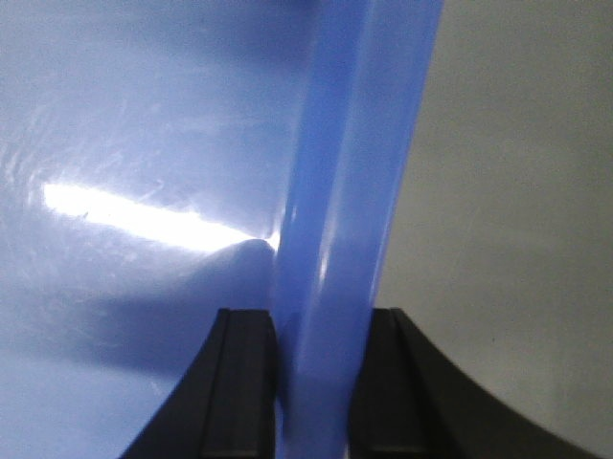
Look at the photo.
What's the depth of the blue tray at pixel (145,144) in this frame? Answer in centimetres.

13.1 centimetres

What's the distance to the spot at pixel (166,32) from the camera position? Answer in centimetres.

13.0 centimetres

i need the depth for the spot at pixel (171,155)
Answer in centimetres.

13.3 centimetres

Need depth of the spot at pixel (292,75) from the camera. Answer in centimetres.

13.4 centimetres

What distance is there between the spot at pixel (155,379) and the blue tray at pixel (145,144)? Answer in centimetres.

7.0 centimetres

How far apart, point to point, are the spot at pixel (171,155) and the spot at pixel (292,75)? Answer in centimetres.

4.1 centimetres

Checking: how far is the spot at pixel (163,320) from my camera right now? Answer in centimetres.

14.1 centimetres

Can you estimate how far the spot at pixel (166,32) is from the spot at pixel (47,164)? Answer in centimetres.

4.9 centimetres

